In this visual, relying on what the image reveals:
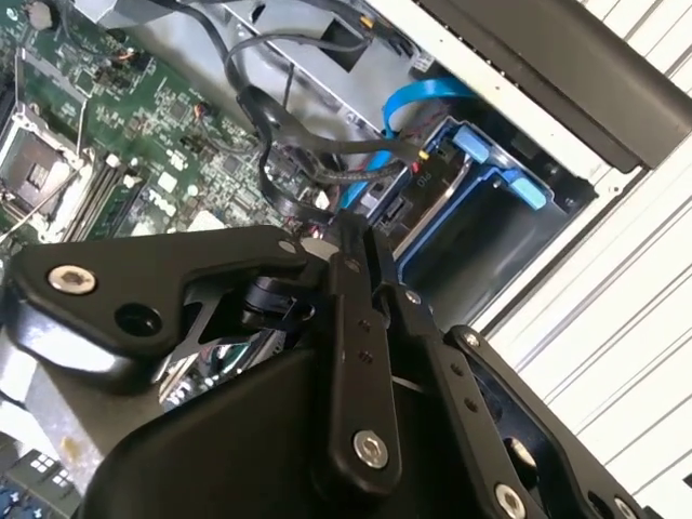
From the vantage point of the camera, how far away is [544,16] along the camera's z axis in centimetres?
15.7

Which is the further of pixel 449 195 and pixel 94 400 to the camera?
pixel 449 195

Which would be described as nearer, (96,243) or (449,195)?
(96,243)

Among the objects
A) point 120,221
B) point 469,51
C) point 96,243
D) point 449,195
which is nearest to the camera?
point 96,243

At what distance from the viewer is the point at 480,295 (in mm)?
214

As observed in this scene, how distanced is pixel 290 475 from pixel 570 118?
0.527 feet

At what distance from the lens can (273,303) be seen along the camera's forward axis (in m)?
0.110

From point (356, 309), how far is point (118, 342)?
1.98 inches

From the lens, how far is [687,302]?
0.328 metres

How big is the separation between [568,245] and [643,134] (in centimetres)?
4.9

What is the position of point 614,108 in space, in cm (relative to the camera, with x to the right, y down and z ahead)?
(10.2, -5.6, 15.9)

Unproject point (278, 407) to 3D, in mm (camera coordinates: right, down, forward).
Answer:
(-11, 26, 75)

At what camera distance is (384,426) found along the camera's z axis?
0.233 ft

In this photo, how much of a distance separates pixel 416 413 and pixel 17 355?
0.234ft

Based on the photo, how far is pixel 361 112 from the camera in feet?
0.789

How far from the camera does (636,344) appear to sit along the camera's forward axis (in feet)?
1.126

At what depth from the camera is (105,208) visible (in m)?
0.337

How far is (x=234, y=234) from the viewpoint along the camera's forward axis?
107 mm

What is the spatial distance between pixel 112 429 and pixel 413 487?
0.158 ft

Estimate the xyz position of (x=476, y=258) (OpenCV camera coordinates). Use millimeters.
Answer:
(80, 1, 259)

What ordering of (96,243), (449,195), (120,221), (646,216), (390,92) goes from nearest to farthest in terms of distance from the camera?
1. (96,243)
2. (449,195)
3. (390,92)
4. (646,216)
5. (120,221)

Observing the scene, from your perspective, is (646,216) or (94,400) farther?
(646,216)

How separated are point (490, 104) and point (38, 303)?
0.522 feet
